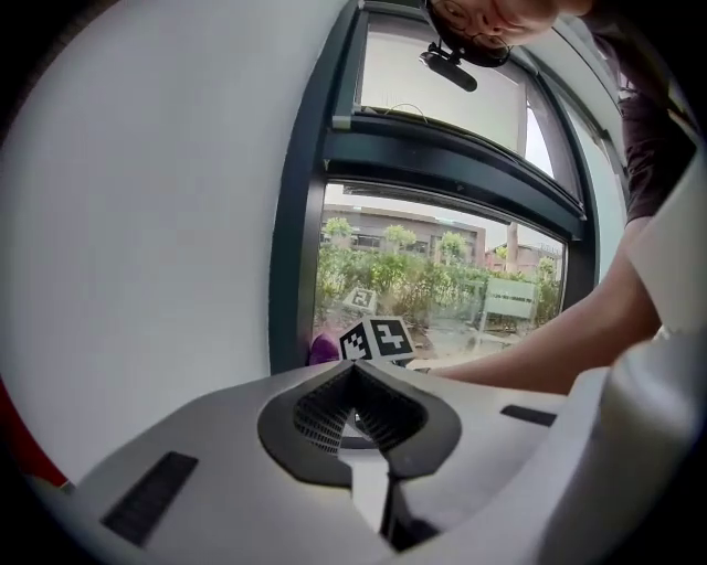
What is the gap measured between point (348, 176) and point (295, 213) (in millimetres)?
156

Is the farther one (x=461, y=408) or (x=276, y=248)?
(x=276, y=248)

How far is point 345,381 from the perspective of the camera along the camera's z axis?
0.09 meters

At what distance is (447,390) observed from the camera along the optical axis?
62 millimetres

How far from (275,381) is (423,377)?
0.08m

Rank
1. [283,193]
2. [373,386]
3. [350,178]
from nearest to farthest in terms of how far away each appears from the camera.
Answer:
[373,386] → [283,193] → [350,178]

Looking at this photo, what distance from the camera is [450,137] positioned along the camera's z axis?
0.720 feet

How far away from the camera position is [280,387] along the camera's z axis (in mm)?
68

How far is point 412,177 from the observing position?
0.28 m

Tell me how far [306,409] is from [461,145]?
413 millimetres

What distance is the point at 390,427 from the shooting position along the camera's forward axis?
0.07 metres

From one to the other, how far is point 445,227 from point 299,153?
35.4 centimetres

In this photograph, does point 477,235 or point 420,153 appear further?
point 477,235

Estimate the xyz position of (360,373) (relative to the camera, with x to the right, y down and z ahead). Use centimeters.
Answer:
(0.5, 5.6, 9.3)

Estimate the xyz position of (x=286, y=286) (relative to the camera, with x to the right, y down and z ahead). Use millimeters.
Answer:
(-97, 8, 238)

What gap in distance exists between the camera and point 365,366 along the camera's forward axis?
0.308ft

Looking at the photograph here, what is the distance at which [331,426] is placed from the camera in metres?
0.08
